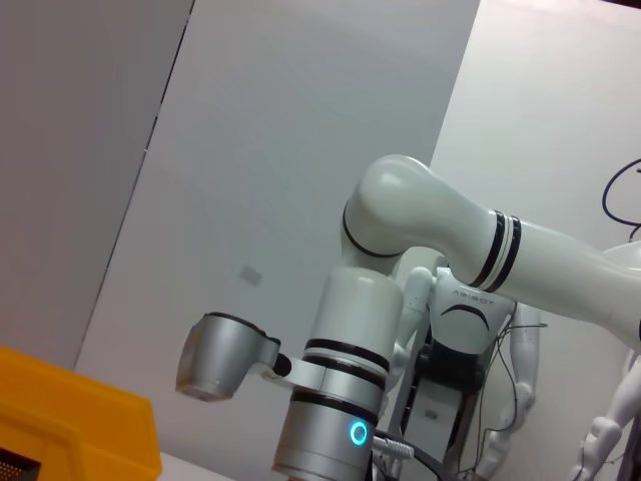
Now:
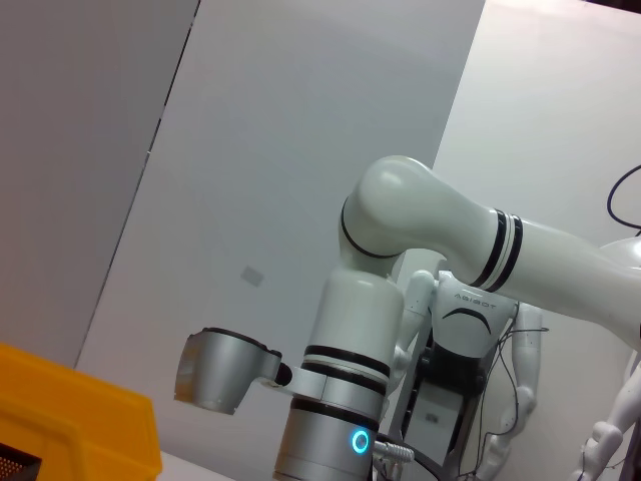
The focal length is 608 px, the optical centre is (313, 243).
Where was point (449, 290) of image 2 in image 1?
[447, 286]
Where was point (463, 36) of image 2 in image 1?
[460, 33]
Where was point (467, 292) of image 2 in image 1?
[465, 288]
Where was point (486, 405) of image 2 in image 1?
[485, 401]
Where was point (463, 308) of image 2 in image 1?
[461, 304]
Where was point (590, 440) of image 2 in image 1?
[589, 435]
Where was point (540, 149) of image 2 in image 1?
[537, 145]
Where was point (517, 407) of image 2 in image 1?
[516, 403]
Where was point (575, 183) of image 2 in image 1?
[572, 179]
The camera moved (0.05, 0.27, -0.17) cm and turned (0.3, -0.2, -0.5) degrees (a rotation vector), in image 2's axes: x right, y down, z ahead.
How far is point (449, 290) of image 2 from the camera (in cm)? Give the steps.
In image 1: (447, 286)
Lens distortion: small
Without the rotation = (447, 286) rotated by (-0.3, 0.2, 0.5) degrees = (449, 290)
Disparity in x = 449 - 449 = 0 px, too small to triangulate
Depth by eye ~ 238.4 cm
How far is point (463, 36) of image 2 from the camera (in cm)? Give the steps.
In image 1: (460, 33)
Lens distortion: small
Without the rotation = (460, 33) rotated by (-0.3, 0.2, 0.5) degrees = (464, 38)
Disparity in y = 38 - 36 = 2 px, too small to triangulate
Depth by eye ~ 89.3 cm
